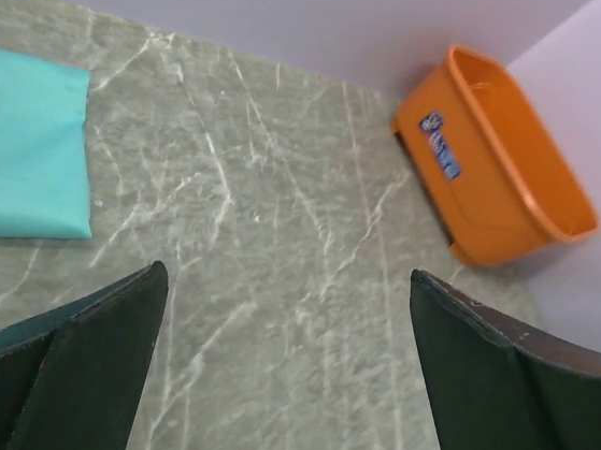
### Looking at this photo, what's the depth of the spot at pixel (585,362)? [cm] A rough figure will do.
Approx. 7 cm.

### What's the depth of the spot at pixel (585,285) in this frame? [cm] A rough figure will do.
Approx. 79 cm.

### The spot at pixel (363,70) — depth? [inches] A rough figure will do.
Approx. 31 in.

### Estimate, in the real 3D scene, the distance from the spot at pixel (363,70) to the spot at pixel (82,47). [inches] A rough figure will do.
Approx. 19 in.

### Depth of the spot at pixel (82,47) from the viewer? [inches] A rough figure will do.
Approx. 19 in.

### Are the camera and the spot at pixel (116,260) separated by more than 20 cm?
Yes.

